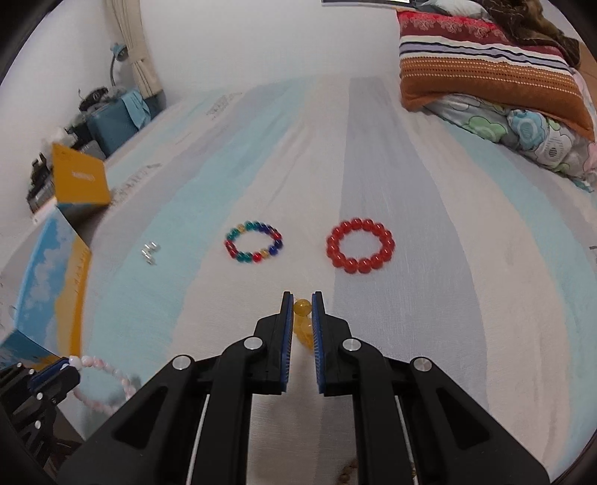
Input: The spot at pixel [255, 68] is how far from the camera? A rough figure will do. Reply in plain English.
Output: Around 862 millimeters.
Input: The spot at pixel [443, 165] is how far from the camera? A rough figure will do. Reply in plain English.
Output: Around 356 millimeters.
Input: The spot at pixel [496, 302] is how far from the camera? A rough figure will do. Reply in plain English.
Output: Around 169 millimeters.
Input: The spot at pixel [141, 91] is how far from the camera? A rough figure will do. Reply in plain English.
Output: Around 800 millimeters.
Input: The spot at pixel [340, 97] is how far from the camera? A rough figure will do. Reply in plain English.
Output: Around 674 millimeters.
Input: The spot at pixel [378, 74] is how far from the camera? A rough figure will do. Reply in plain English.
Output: Around 811 millimeters.
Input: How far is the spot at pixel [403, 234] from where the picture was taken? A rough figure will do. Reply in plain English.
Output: Its depth is about 247 millimeters.
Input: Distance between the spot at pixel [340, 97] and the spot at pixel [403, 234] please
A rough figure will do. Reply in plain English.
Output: About 653 millimeters apart.
